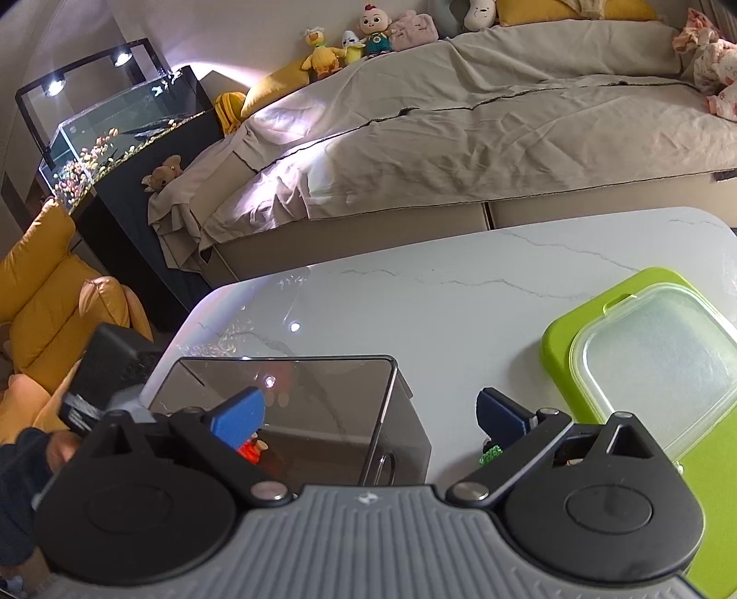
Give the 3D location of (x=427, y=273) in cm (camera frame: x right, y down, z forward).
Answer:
(9.1, -5.8, 52.9)

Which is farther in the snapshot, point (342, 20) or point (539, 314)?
point (342, 20)

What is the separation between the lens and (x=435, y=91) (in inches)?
46.42

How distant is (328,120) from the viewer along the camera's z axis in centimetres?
136.9

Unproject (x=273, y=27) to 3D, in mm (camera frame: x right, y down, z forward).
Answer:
(-478, -1423, 1235)

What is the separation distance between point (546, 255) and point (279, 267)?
3.322 ft

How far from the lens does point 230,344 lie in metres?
0.610

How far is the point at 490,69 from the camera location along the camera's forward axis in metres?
1.044

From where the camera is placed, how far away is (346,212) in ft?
3.312

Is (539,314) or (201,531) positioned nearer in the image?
(201,531)

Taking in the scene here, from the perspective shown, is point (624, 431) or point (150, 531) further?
point (624, 431)

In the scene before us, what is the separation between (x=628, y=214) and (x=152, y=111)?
6.511 ft

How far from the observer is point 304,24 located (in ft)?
3.969

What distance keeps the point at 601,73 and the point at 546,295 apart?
122.6 centimetres

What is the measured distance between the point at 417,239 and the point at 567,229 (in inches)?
23.26

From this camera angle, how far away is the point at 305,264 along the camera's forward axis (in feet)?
3.990

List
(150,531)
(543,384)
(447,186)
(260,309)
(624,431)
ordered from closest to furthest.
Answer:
1. (150,531)
2. (624,431)
3. (543,384)
4. (260,309)
5. (447,186)

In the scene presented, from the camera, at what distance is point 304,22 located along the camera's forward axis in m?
1.202

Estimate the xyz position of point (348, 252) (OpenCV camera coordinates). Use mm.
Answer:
(-68, -193, 1129)

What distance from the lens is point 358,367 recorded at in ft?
0.825

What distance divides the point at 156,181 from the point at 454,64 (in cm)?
134.5

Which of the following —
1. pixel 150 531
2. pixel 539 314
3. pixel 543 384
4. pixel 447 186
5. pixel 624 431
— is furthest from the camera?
pixel 447 186

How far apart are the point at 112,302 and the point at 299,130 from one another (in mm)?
1157
